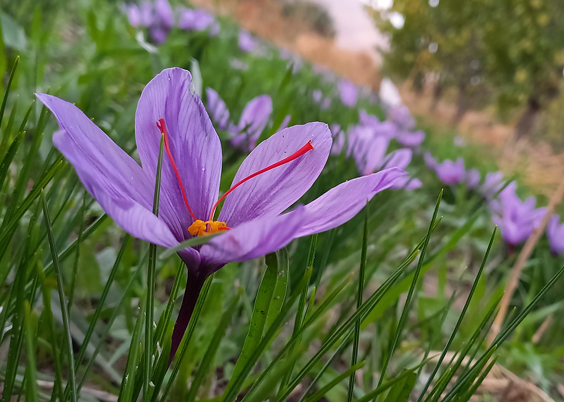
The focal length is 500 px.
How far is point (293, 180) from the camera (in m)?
0.107
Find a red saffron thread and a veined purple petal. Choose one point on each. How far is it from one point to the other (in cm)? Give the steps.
Red saffron thread: at (264, 170), depth: about 10.3 cm
Veined purple petal: at (183, 144), depth: about 10.8 cm
Offset in the image plane: about 1.9 cm
Depth offset = 10.8 - 10.3 = 0.5 cm
Distance = sqrt(offset in the image plane^2 + depth offset^2) = sqrt(1.9^2 + 0.5^2) = 2.0 cm
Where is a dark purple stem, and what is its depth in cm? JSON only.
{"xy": [185, 312], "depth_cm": 9.5}
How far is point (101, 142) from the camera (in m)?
0.091
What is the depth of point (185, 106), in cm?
10.8
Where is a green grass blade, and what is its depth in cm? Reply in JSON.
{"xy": [409, 295], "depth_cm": 10.4}
